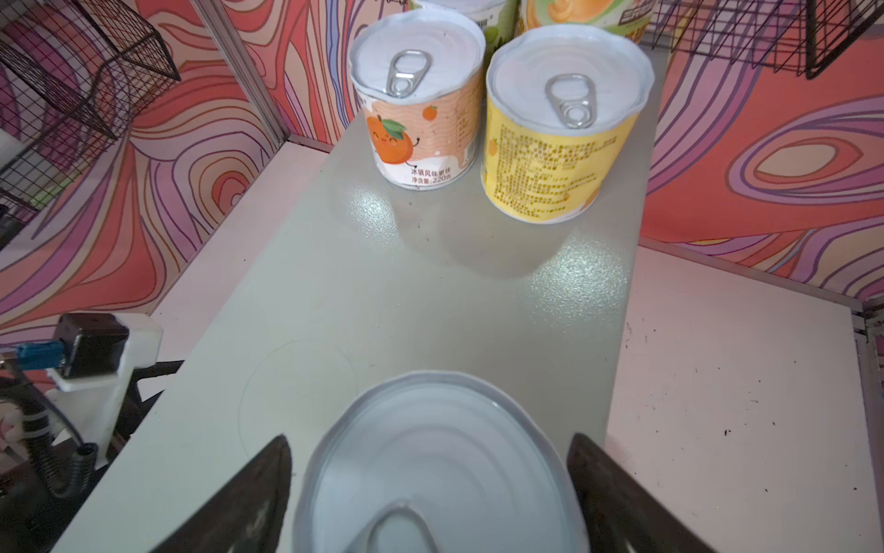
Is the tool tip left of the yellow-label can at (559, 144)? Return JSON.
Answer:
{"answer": true}
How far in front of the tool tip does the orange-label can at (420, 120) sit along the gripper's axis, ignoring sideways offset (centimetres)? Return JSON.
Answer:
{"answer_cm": 12}
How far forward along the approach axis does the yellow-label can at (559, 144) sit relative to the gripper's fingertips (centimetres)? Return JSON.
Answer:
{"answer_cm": 9}
